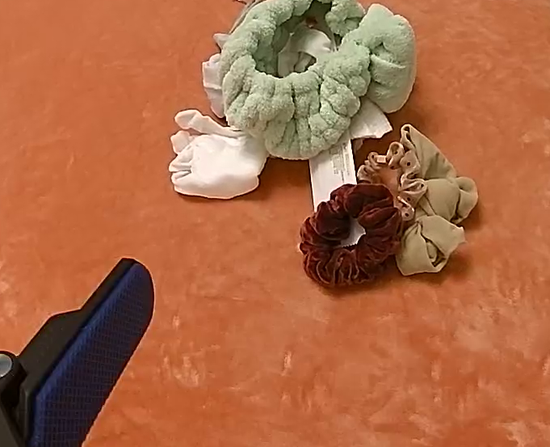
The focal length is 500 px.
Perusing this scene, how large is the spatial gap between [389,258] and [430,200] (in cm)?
5.6

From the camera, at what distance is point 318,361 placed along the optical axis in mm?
349

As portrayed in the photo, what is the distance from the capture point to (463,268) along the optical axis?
0.360 meters

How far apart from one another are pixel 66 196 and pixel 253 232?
0.197m

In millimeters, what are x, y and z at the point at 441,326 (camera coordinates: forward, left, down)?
(343, -116, 79)

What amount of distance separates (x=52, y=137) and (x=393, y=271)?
0.384m

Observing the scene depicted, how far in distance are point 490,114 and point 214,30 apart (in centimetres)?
32.7

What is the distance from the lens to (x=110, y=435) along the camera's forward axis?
346 millimetres

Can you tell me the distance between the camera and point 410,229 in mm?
356

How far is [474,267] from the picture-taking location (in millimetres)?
358

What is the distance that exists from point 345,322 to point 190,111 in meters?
0.231

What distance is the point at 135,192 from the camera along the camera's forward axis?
451 mm

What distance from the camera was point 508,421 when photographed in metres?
0.300

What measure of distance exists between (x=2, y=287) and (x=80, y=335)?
0.397 metres

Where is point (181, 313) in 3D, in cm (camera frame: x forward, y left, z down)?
(38.6, 7.4, 7.2)

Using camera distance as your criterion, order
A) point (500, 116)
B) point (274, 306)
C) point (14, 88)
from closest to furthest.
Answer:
point (274, 306)
point (500, 116)
point (14, 88)

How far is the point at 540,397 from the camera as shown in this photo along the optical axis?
0.302 meters

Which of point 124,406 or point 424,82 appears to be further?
point 424,82

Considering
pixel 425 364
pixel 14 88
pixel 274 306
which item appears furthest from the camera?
pixel 14 88

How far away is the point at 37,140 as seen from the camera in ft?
1.674

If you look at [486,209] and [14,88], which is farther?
[14,88]

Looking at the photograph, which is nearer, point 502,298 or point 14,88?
point 502,298

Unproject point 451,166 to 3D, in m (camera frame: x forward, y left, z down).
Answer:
(0.386, -0.143, -0.043)
